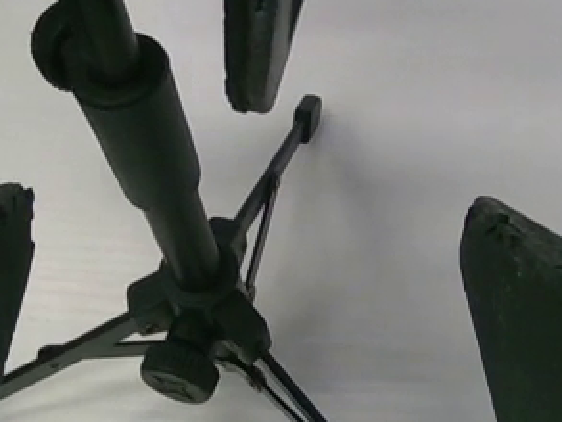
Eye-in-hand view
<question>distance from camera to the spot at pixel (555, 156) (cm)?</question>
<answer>Maybe 30.5 cm.</answer>
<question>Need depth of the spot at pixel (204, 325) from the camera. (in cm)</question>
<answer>Maybe 21.9 cm.</answer>
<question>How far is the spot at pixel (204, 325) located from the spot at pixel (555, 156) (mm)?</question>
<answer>Just about 167 mm.</answer>
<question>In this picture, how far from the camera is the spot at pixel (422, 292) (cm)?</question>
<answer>28.1 cm from the camera.</answer>
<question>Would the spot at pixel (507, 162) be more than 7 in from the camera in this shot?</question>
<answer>Yes.</answer>
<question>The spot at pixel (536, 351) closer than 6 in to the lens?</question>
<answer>Yes.</answer>
